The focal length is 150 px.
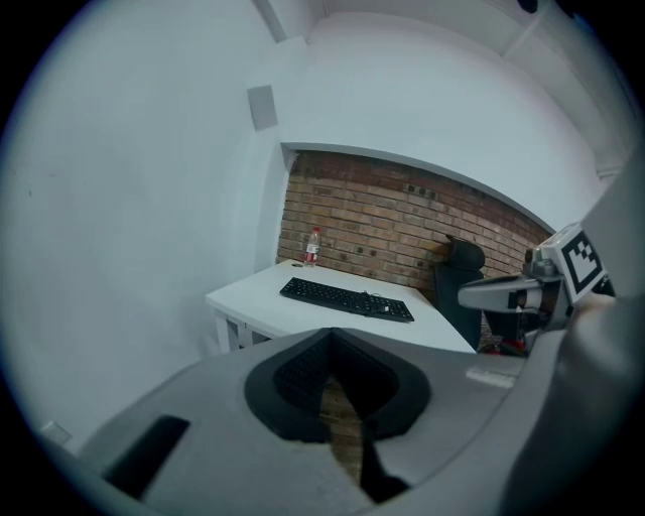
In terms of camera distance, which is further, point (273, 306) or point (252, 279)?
point (252, 279)

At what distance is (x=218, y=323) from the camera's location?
39.7cm

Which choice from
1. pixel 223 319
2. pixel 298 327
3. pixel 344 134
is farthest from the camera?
pixel 344 134

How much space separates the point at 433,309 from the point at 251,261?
0.91m

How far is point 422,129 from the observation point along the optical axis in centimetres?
55.7

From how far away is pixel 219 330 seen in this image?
40.3 centimetres

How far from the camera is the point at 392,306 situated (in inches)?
19.10

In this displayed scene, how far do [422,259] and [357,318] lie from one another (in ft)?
2.04

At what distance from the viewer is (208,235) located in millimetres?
580

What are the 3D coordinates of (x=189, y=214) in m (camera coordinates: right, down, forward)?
(-0.536, -0.165, 0.467)

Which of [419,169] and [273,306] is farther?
[419,169]

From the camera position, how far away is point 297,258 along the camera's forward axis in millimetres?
929

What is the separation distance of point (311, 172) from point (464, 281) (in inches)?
41.08

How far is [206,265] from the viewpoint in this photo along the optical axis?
599mm

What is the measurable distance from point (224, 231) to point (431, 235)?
1.12 m

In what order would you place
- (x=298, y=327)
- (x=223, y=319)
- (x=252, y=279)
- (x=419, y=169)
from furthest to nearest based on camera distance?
(x=419, y=169) > (x=252, y=279) > (x=223, y=319) > (x=298, y=327)

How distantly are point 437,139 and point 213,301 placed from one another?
45.13 inches

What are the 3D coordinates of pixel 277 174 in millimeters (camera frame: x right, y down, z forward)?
(-275, -456, 771)

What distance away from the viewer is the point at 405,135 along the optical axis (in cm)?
58.4

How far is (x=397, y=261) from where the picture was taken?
0.83m

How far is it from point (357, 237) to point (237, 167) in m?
0.74

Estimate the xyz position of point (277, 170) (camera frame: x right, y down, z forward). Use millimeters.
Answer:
(-272, -474, 759)

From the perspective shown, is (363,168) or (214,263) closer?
(214,263)
